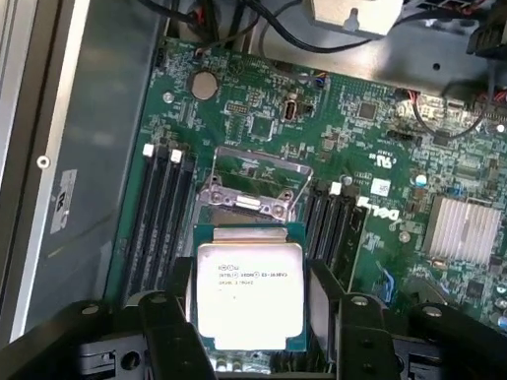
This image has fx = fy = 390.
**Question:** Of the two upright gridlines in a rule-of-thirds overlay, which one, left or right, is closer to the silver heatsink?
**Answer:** right

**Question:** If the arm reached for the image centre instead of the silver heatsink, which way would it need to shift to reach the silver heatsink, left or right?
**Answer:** right

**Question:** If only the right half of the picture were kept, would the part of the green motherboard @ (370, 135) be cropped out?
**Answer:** no

